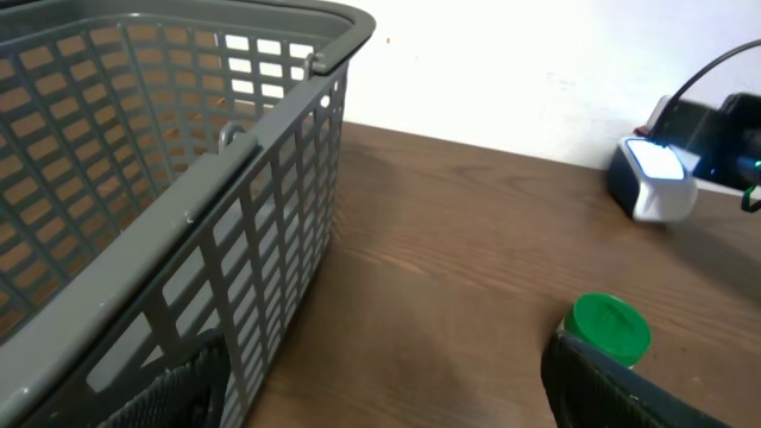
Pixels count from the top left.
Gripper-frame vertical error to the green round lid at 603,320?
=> 165 millimeters down
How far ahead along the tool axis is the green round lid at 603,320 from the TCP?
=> 198 millimeters
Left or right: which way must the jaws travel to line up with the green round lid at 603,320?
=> right
